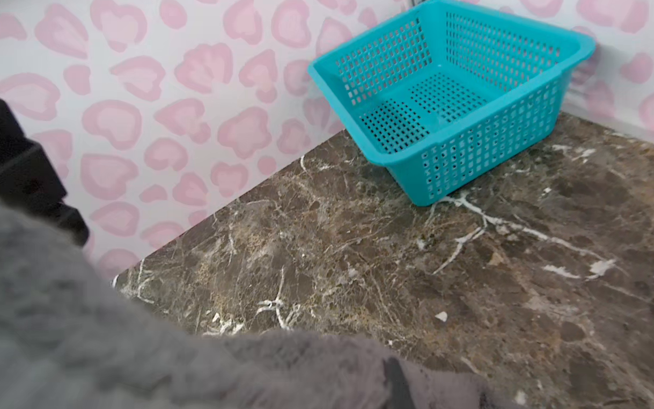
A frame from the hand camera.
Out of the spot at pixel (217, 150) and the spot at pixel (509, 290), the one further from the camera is the spot at pixel (217, 150).
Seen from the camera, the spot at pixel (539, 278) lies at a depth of 31 centimeters.
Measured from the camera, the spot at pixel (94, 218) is 62 centimeters away.
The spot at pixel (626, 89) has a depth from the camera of 37 centimeters.
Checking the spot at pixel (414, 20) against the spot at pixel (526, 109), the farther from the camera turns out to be the spot at pixel (414, 20).
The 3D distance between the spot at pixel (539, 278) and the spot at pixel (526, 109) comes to 16 centimeters.
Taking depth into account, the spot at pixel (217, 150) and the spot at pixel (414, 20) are 40 centimeters apart.
